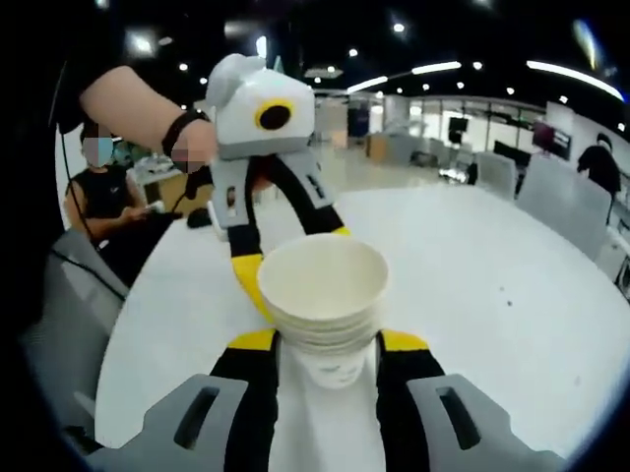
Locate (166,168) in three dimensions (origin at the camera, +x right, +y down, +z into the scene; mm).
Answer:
(-1442, -649, 1426)

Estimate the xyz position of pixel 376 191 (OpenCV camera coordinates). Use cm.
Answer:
(16.2, -15.2, 63.3)

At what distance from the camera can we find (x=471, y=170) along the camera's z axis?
3.27 metres

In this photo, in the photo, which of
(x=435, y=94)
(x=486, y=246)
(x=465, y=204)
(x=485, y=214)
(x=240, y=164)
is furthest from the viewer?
(x=435, y=94)

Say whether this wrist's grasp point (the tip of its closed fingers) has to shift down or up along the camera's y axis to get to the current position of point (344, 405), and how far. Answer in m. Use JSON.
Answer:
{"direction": "down", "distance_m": 0.090}

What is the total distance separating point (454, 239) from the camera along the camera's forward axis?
0.38m

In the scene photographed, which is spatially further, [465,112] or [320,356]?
[465,112]

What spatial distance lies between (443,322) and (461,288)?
7.8cm

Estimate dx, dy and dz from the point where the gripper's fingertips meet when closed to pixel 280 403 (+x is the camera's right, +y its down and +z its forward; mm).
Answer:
(-51, 90, 13)

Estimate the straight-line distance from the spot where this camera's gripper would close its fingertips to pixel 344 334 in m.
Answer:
0.04

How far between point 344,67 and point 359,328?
18.791 feet

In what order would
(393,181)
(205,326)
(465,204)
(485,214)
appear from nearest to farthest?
(205,326)
(485,214)
(465,204)
(393,181)

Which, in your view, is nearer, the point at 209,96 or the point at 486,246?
the point at 209,96

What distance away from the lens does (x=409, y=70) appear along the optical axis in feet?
11.21

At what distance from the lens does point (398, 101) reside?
4.50m

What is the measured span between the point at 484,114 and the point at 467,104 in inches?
20.80

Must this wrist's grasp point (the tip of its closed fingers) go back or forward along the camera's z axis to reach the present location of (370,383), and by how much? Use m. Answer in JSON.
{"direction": "forward", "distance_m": 0.030}

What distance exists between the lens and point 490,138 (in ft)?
10.70

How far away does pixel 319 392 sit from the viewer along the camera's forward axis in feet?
0.50

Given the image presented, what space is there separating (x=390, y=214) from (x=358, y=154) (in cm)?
522.8

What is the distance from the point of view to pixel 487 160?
1.34 metres

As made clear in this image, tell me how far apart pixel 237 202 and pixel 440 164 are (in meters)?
5.19

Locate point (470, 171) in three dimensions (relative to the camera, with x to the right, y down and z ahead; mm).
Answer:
(2896, -1362, 3293)

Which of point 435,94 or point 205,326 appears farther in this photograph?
point 435,94

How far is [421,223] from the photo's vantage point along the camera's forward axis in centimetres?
43.9

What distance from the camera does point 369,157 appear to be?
4.71 meters

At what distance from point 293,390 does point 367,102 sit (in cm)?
597.6
